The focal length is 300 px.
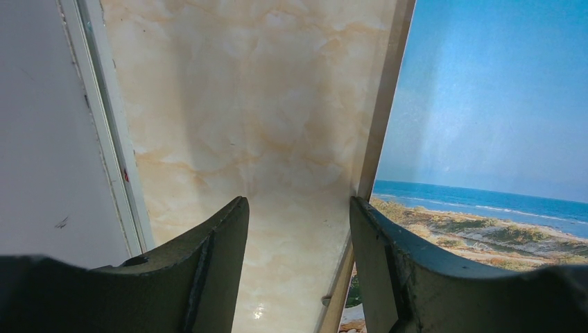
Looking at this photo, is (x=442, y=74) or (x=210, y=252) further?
(x=442, y=74)

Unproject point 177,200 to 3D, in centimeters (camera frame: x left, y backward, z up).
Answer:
(6.6, -16.3, -1.9)

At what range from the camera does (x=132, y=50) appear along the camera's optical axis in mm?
129

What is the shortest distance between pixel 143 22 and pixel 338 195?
11.5cm

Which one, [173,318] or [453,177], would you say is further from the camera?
[453,177]

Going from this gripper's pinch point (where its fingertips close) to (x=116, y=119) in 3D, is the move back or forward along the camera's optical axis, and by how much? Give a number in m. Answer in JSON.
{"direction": "forward", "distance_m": 0.049}

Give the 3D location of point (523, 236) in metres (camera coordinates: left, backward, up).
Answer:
(-0.110, -0.145, -0.034)

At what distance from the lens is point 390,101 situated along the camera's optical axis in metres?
0.126

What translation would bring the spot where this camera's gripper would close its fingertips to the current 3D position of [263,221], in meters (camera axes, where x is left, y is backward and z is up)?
(0.019, -0.013, -0.010)

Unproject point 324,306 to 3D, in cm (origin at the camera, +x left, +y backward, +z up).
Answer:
(-1.6, -18.6, -8.7)

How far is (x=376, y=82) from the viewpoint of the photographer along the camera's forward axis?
4.85 inches

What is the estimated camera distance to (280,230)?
0.164m

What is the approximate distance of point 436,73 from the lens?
0.118 metres

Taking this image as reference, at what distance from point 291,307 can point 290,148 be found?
110mm

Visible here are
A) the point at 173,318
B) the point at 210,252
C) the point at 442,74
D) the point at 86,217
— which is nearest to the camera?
the point at 173,318

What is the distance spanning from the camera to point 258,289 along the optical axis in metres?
0.186

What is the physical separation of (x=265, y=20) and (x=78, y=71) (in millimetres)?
144

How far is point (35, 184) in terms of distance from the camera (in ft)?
0.547

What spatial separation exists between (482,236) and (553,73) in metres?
0.079

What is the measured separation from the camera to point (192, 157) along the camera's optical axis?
15.0cm

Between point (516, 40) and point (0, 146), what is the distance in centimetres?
23.5

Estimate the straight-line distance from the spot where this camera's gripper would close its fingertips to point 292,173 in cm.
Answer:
1.6

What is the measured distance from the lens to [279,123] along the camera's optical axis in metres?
0.136

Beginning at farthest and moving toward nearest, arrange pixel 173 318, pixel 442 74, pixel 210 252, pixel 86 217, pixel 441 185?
1. pixel 86 217
2. pixel 441 185
3. pixel 442 74
4. pixel 210 252
5. pixel 173 318

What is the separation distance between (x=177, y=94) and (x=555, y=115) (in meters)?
0.159

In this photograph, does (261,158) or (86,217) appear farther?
(86,217)

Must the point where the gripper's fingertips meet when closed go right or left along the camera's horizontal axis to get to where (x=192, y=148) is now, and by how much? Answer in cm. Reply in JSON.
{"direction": "left", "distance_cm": 5.3}
